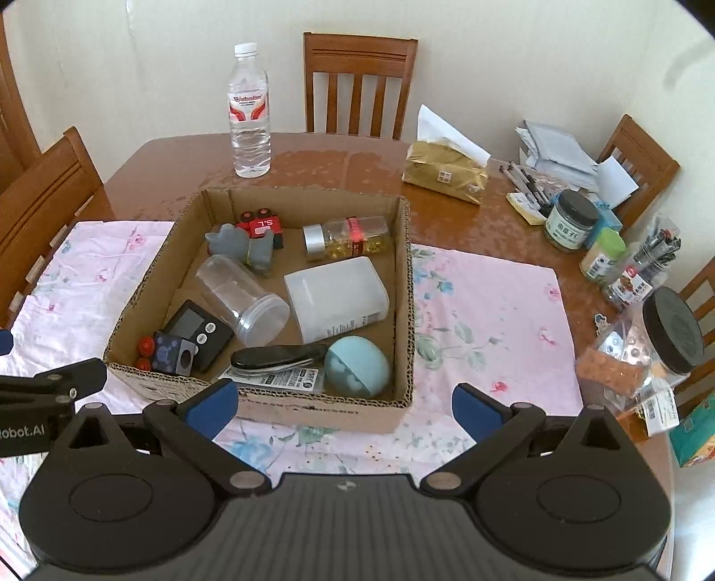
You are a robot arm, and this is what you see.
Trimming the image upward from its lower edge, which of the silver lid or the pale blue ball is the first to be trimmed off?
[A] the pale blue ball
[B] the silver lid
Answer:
[A]
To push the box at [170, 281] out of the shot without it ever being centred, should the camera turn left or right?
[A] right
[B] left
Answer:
[A]
